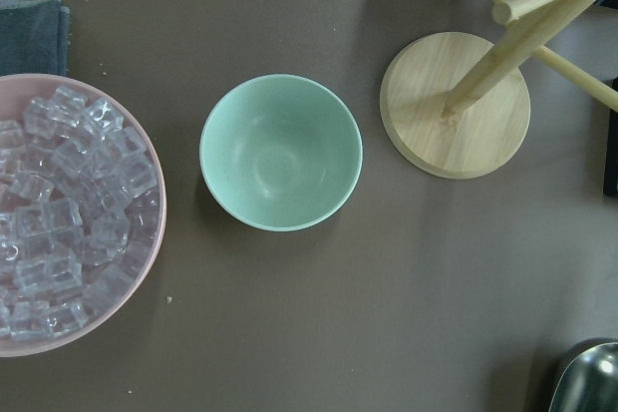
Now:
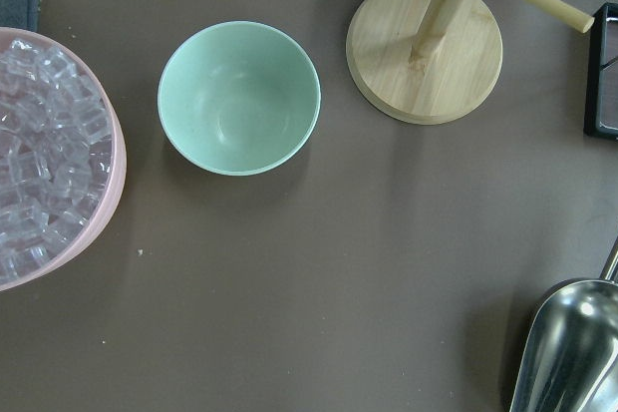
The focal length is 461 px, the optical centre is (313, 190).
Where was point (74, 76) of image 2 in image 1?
[120, 128]
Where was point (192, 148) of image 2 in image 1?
[231, 199]
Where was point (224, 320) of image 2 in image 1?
[254, 371]
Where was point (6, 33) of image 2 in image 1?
[50, 81]
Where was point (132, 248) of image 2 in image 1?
[160, 295]
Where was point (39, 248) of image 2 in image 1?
[77, 304]
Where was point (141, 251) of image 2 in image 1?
[170, 299]
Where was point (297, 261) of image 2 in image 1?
[328, 313]
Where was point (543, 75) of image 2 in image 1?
[567, 135]
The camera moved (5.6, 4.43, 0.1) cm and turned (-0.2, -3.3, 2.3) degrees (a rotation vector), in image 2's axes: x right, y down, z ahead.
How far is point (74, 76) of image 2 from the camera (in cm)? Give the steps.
Match in image 1: (120, 128)
Lens distortion: small
With the camera's turn undone = (120, 128) rotated by (0.2, 3.3, -2.3) degrees = (148, 135)
Shift in x = 148 - 74 = 74 px
Pixels from centre = 148 - 313 = -165 px
Depth = (focal length * move right - pixels from centre * move ahead) / shift = (461 * 5.6 - (-165) * 0.1) / 74 = (2581.6 - (-16.5)) / 74 = 2598.1 / 74 = 35.1 cm
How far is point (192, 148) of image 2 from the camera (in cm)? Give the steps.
Match in image 1: (231, 199)
Lens distortion: small
With the camera's turn undone = (231, 199) rotated by (0.2, 3.3, -2.3) degrees = (259, 200)
Shift in x = 259 - 192 = 67 px
Pixels from centre = 259 - 313 = -54 px
Depth = (focal length * move right - pixels from centre * move ahead) / shift = (461 * 5.6 - (-54) * 0.1) / 67 = (2581.6 - (-5.4)) / 67 = 2587 / 67 = 38.6 cm
